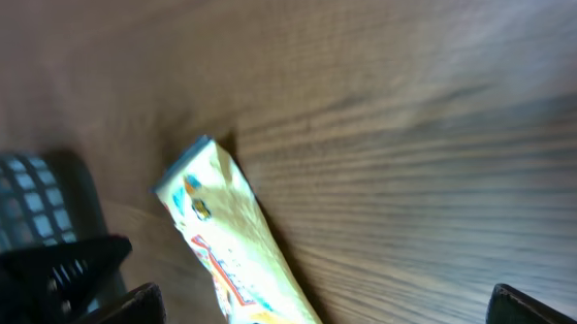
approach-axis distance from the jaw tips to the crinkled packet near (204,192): 7.0 inches.
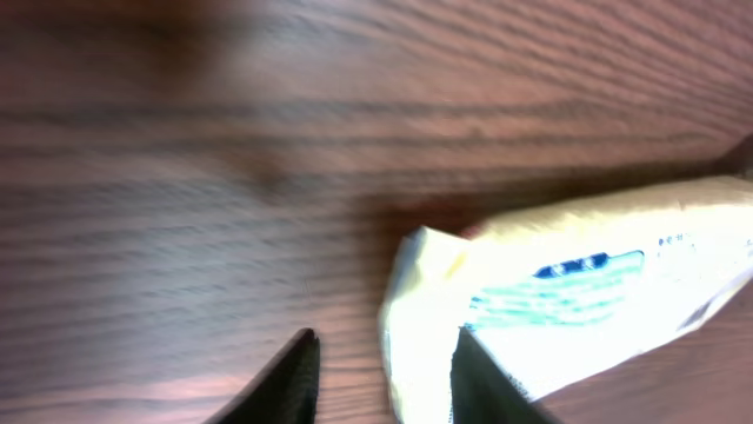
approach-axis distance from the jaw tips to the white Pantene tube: 1.7 inches.
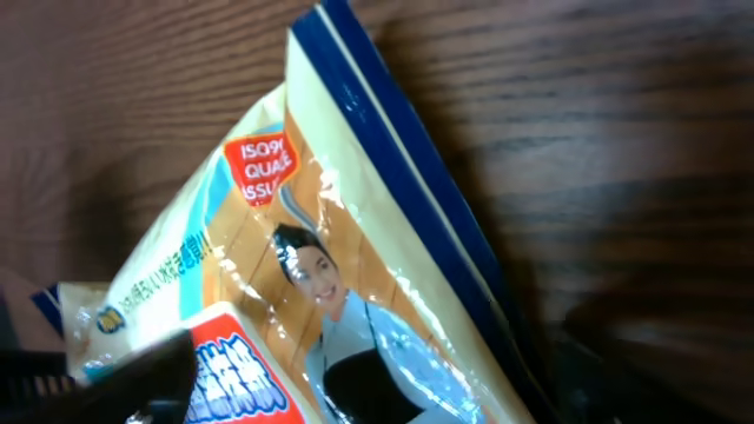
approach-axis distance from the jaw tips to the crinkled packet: 0.6 inches.
